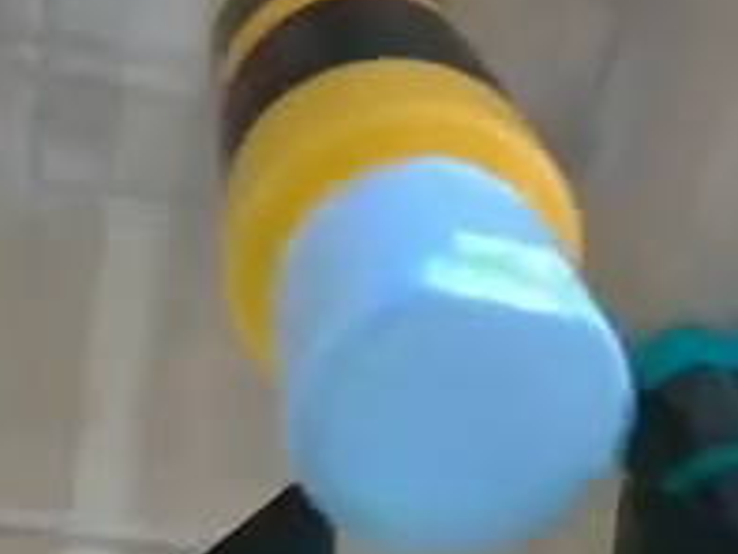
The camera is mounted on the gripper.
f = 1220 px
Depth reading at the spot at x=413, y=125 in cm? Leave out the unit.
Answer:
10.2
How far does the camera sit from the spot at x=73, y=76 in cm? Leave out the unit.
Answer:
18.3
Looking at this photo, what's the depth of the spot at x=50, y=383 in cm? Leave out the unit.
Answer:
21.0
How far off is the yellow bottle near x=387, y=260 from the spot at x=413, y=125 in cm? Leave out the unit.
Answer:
1.8
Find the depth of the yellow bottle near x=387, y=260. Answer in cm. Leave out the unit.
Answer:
8.7
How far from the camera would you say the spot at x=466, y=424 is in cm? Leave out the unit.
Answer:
8.7
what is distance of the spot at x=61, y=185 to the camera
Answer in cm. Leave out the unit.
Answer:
19.2
